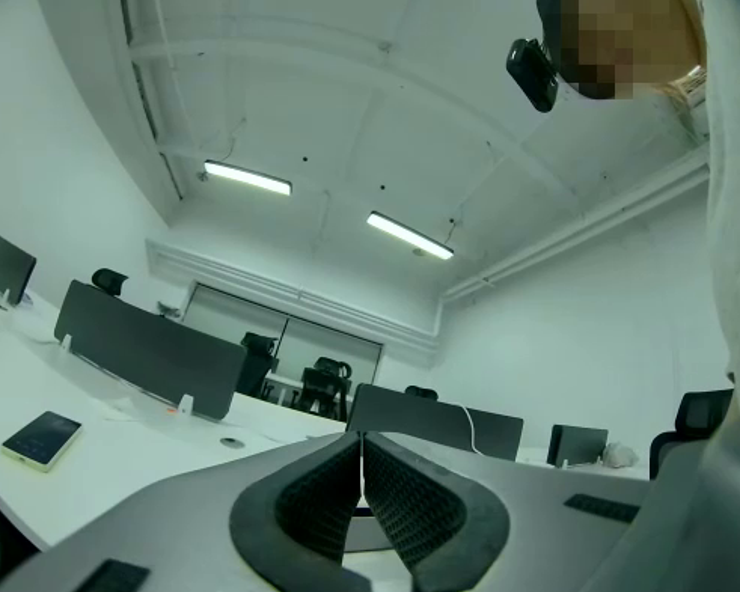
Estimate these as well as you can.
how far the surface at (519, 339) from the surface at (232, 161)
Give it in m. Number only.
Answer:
4.63
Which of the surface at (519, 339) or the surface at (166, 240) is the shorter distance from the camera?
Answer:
surface at (519, 339)
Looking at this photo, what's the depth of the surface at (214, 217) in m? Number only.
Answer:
3.46
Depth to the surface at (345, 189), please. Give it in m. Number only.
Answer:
2.93
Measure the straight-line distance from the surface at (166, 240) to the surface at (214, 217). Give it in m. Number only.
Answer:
0.93
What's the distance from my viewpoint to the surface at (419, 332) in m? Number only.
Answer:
3.64
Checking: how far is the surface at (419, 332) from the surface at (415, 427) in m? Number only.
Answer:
3.04
